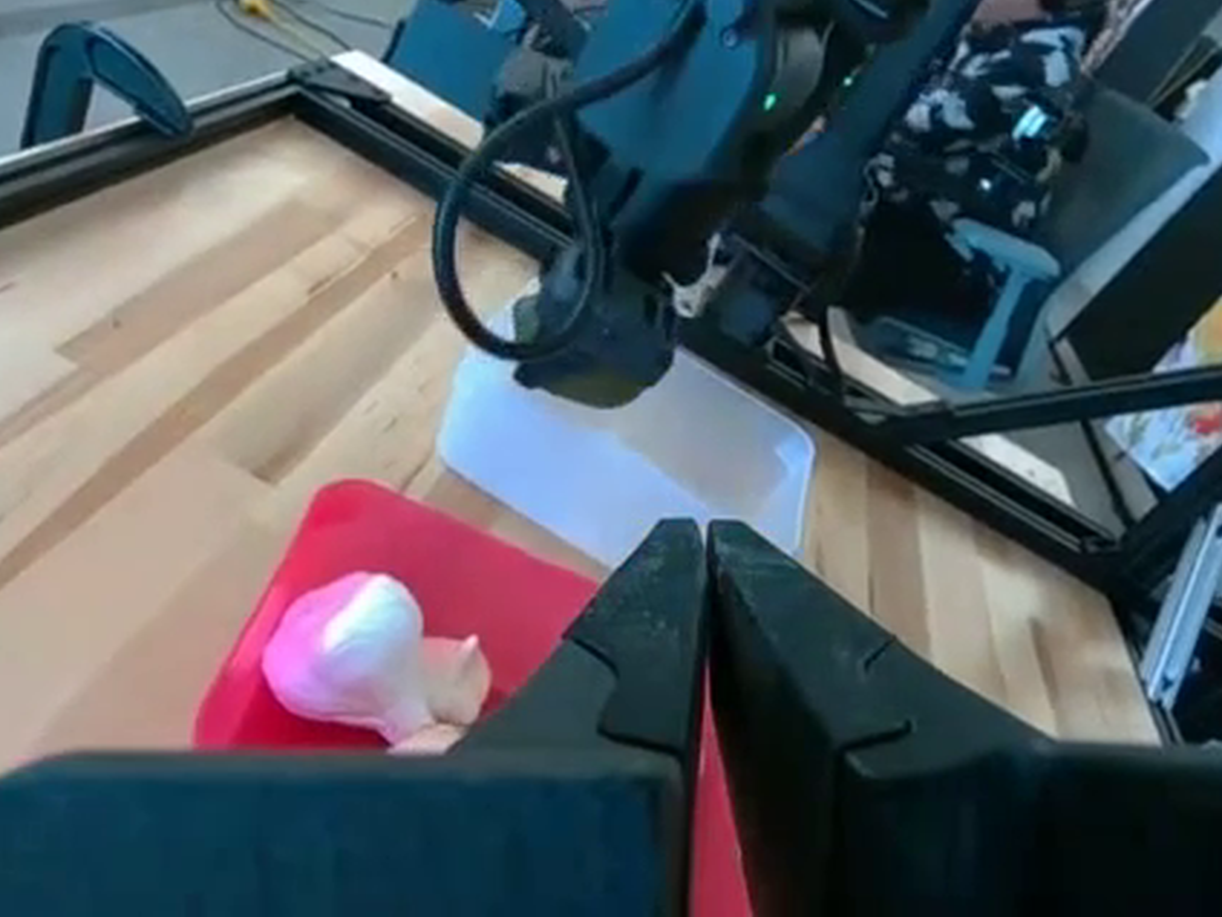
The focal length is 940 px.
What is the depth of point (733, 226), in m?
0.668
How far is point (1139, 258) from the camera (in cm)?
391.0
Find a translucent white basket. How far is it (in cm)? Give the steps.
Location: (693, 454)
Edges: (442, 457), (810, 462)
Size in the image = sqrt((810 - 442)^2 + (462 - 457)^2) = 368 px
True size ≈ 20.4 cm
Depth = focal length * true size / size in the image = 940 * 20.4 / 368 = 52.1 cm
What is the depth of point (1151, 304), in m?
3.744
